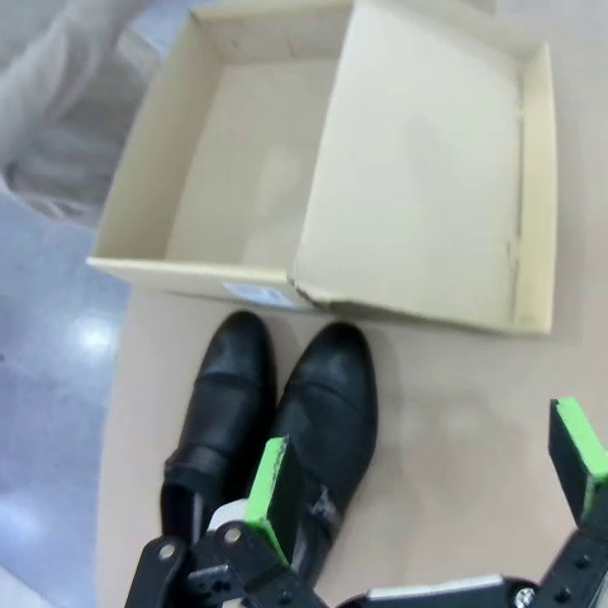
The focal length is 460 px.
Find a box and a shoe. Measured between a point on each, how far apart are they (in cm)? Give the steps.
Box: at (331, 152), depth ~ 35.3 cm
Shoe: at (328, 404), depth ~ 38.7 cm
Offset in the image plane ~ 20.6 cm
Depth offset = 38.7 - 35.3 = 3.4 cm
Total distance = sqrt(offset in the image plane**2 + depth offset**2) = sqrt(20.6**2 + 3.4**2) = 20.9 cm
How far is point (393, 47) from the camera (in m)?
0.39
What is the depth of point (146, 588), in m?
0.07
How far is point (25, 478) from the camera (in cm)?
154.9
